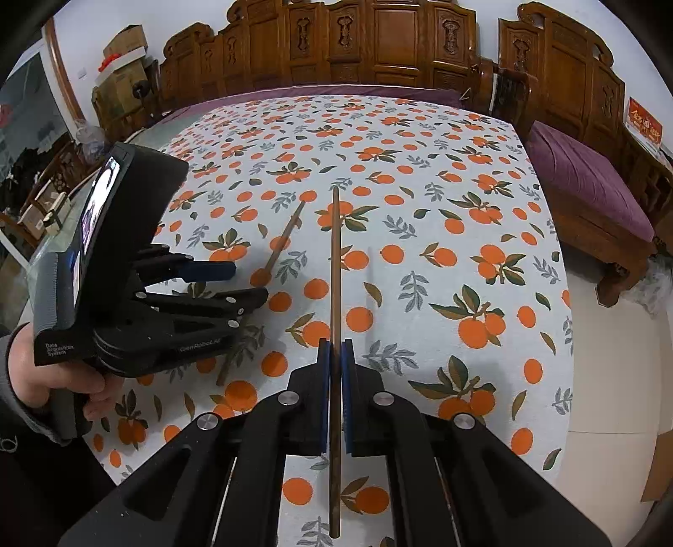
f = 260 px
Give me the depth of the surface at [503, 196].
Roughly 262 mm.
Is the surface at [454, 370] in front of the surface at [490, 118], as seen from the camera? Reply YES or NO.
YES.
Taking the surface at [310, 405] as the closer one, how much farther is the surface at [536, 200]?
Roughly 178 mm.
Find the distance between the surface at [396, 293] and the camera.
Roughly 207 mm.
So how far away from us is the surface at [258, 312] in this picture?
Roughly 211 mm.
